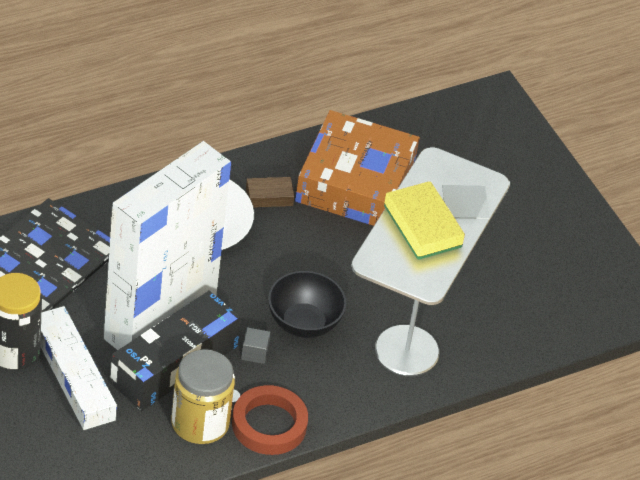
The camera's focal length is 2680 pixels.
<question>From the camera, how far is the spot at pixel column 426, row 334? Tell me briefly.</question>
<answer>4.1 m from the camera.</answer>
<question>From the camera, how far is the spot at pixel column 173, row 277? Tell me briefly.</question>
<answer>3.9 m from the camera.</answer>
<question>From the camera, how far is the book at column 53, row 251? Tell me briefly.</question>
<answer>4.1 m from the camera.</answer>
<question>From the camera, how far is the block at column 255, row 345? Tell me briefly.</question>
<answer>4.0 m from the camera.</answer>
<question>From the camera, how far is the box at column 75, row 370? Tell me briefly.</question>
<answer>3.9 m from the camera.</answer>
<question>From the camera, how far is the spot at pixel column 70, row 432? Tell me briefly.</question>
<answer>3.9 m from the camera.</answer>
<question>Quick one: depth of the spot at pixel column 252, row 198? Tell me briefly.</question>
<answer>Roughly 4.2 m from the viewpoint.</answer>
